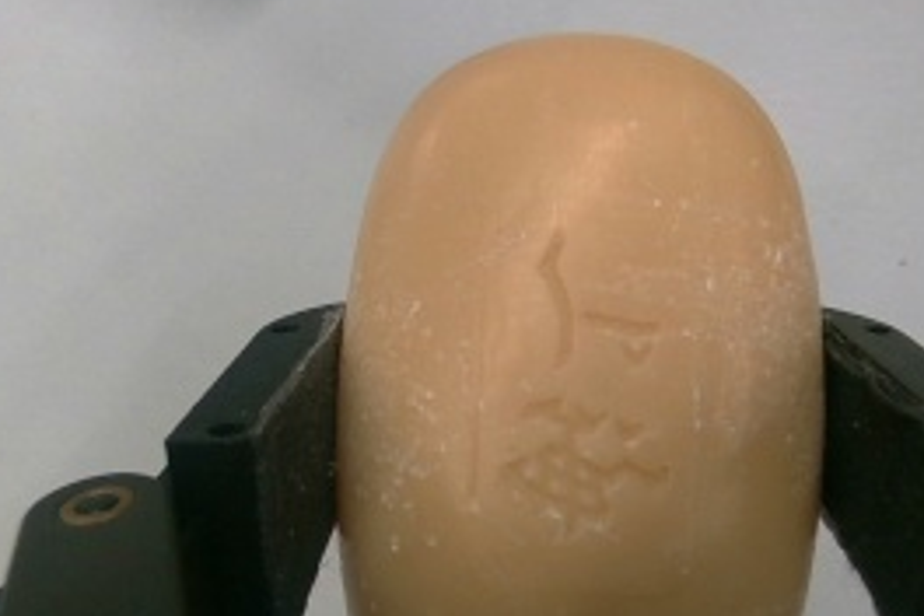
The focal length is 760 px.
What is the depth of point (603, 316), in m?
0.078
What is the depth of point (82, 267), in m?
0.189
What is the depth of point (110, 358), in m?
0.184
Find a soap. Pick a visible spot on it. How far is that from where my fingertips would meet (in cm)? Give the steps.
Where the fingertips would meet: at (558, 345), depth ≈ 10.8 cm
Soap: at (582, 351), depth ≈ 7.7 cm
Forward = object depth - fingertip depth = 7.7 - 10.8 = -3.1 cm
Right of the fingertips ≈ 0.1 cm
Down from the fingertips ≈ 0.2 cm
Distance = sqrt(forward^2 + right^2 + down^2) = sqrt((-3.1)^2 + 0.1^2 + 0.2^2) = 3.1 cm
